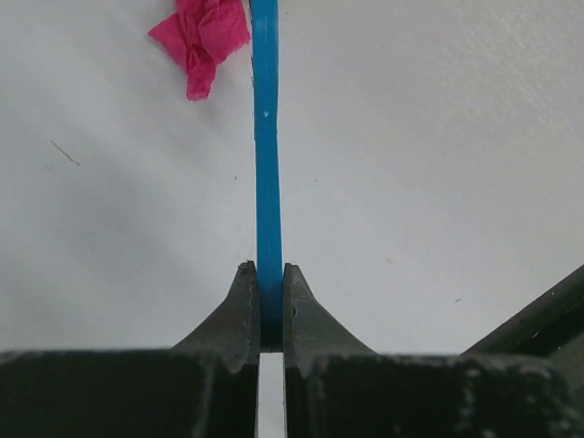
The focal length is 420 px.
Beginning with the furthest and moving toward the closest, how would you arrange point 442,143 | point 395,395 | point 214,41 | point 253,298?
point 442,143
point 214,41
point 253,298
point 395,395

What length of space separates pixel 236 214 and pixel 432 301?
160 mm

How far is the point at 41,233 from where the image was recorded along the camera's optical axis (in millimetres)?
311

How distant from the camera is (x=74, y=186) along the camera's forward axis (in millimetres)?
300

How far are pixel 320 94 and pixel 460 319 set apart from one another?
0.647ft

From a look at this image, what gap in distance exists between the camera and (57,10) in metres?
0.267

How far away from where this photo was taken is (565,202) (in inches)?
11.47

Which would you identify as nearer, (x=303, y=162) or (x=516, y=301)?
(x=303, y=162)

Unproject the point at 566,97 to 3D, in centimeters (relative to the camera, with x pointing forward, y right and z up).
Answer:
(27.2, 17.7, 7.8)

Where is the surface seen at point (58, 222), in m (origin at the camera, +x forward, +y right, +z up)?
(0.308, -0.177, -0.003)

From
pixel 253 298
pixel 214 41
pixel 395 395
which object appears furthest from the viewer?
pixel 214 41

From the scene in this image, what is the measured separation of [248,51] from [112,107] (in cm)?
10.2

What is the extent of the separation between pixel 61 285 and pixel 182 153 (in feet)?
0.485

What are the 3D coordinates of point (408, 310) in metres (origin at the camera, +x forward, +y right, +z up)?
(0.318, 0.088, -0.069)

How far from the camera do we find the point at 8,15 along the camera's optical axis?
0.269m

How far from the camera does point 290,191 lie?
295mm

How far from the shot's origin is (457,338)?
0.324 meters

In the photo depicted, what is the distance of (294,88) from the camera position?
10.86 inches

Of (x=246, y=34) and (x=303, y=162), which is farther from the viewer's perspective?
(x=303, y=162)

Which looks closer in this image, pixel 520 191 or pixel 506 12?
pixel 506 12

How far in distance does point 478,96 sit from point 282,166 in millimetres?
137

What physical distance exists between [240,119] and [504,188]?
0.614 feet

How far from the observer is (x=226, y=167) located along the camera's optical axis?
29.2 centimetres
